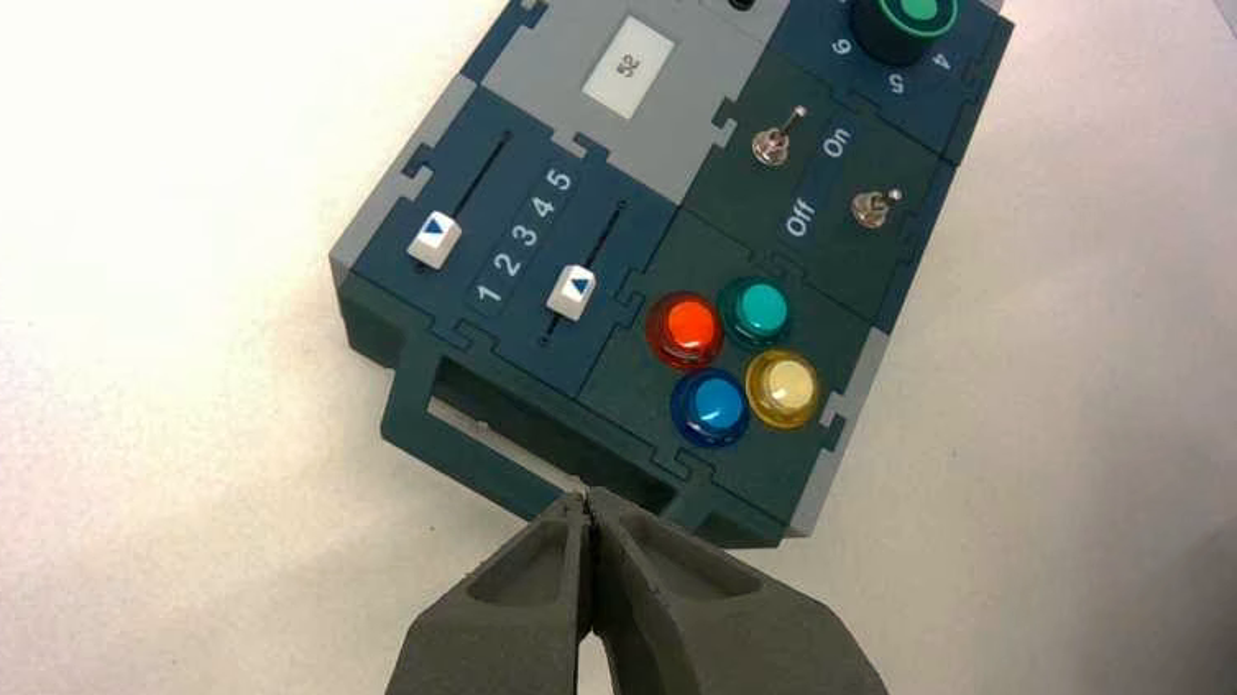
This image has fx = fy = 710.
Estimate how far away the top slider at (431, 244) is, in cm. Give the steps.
True span ≈ 2.0 cm
Opposite edges: (421, 261), (450, 217)
Span in the image = √((450 − 421)² + (261 − 217)²) = 53 px
Distance = focal length × true span / span in the image = 710 × 2.0 / 53 = 26.8 cm
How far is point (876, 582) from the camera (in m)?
0.382
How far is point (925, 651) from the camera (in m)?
0.380
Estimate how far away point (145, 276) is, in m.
0.343
